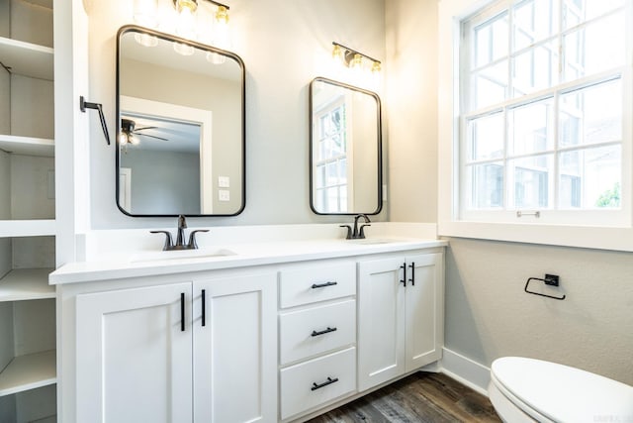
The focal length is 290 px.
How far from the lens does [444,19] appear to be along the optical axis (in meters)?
1.84

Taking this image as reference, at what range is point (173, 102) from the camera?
4.99ft

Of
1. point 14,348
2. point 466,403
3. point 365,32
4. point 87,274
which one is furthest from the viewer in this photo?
point 365,32

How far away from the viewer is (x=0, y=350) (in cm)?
107

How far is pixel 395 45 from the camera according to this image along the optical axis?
7.36 ft

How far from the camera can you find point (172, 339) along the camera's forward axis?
1027 millimetres

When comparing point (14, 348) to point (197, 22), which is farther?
point (197, 22)

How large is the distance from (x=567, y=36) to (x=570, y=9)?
14 centimetres

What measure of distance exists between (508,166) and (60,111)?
2.10 metres

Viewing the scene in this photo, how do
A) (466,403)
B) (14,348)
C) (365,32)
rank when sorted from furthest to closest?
1. (365,32)
2. (466,403)
3. (14,348)

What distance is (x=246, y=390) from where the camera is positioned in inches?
46.0

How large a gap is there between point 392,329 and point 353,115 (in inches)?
58.2

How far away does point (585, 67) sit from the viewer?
4.44ft

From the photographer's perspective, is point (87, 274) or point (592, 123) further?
point (592, 123)

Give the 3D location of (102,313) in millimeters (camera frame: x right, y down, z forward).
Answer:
(-696, 331, 933)

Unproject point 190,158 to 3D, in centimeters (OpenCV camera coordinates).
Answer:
(-68, -29, 156)

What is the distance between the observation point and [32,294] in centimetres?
97

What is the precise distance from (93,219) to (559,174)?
2.26 meters

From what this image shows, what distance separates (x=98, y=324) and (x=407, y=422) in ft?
4.57

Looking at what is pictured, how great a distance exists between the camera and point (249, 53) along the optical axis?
1.74 metres

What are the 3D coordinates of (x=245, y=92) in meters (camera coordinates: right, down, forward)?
(-0.42, -0.71, 1.72)

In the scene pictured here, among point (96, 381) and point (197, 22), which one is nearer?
point (96, 381)

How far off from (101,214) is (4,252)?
35 centimetres
